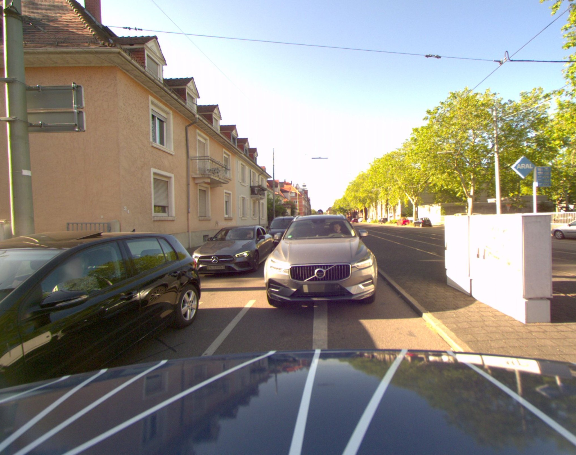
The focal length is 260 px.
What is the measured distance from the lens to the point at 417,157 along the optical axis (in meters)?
31.0

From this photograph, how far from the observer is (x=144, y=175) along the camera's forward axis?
11400 mm

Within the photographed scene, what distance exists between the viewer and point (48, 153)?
10.3 m

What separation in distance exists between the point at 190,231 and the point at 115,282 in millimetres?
12263

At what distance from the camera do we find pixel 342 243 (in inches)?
204

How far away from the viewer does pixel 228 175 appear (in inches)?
847

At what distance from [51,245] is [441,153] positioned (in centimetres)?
2771

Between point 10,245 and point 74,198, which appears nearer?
point 10,245

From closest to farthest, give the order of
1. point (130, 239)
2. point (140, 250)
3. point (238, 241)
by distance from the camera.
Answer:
point (140, 250), point (238, 241), point (130, 239)

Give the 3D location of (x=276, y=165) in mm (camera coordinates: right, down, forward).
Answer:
(-1425, -9136, 38227)

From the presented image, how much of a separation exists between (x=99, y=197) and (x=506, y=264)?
12.0m

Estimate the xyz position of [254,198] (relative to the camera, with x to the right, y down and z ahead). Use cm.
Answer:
(-332, -307, 2779)

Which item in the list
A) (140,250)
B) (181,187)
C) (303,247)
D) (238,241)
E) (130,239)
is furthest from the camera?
(181,187)

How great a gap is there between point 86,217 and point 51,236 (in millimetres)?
1446

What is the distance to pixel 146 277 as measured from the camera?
12.8 ft

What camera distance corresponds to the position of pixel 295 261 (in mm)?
4132

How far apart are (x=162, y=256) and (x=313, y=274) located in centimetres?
215

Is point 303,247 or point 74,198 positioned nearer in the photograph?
point 303,247

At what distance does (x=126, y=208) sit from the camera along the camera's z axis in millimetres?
10394

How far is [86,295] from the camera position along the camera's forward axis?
9.75ft

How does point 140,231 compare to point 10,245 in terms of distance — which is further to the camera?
point 140,231

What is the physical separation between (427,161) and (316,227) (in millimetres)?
26823

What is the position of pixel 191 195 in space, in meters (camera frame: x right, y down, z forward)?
(-5.31, -1.80, 15.14)
